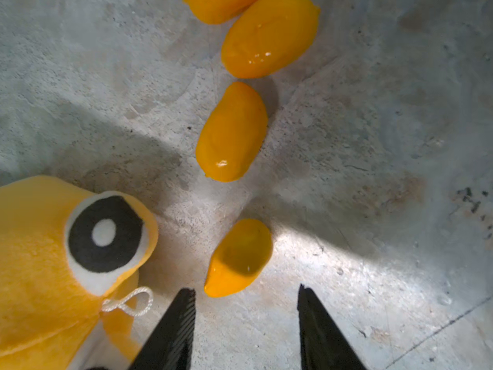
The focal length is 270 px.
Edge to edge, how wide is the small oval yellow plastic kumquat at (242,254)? ~2.0 cm
